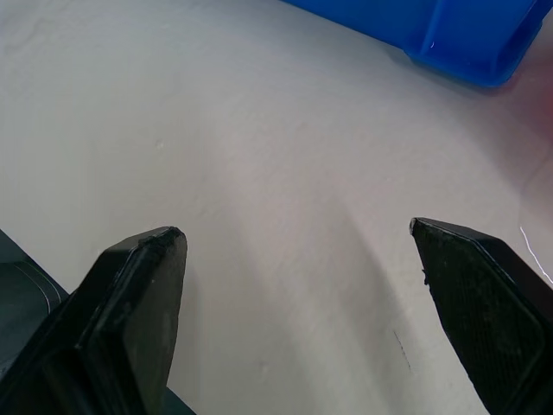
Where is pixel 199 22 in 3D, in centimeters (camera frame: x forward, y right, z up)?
(20.5, -4.7, 11.0)

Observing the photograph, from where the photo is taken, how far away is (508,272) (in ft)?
0.207

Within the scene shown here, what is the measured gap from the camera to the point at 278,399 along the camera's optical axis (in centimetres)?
12.2

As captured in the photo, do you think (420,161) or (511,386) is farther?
(420,161)

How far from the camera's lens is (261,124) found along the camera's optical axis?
17.4 cm

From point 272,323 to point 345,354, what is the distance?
0.029m

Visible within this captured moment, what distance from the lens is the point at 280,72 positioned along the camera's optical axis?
0.613 ft

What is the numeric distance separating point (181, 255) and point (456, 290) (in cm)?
7.1

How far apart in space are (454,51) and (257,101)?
102mm

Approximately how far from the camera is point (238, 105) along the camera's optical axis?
179mm

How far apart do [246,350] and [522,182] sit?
13.7cm

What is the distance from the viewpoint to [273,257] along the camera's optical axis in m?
0.144

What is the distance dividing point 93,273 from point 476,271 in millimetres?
76

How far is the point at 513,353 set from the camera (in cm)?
6.1

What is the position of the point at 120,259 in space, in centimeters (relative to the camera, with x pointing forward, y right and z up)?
(6.8, -3.1, -1.1)

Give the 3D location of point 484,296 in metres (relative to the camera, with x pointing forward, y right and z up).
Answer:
(0.069, 0.042, -0.019)

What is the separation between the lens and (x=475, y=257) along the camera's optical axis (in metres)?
0.070

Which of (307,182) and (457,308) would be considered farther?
(307,182)

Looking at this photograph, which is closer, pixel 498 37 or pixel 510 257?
pixel 510 257

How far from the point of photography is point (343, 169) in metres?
0.160

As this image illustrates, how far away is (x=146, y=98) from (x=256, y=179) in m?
0.080
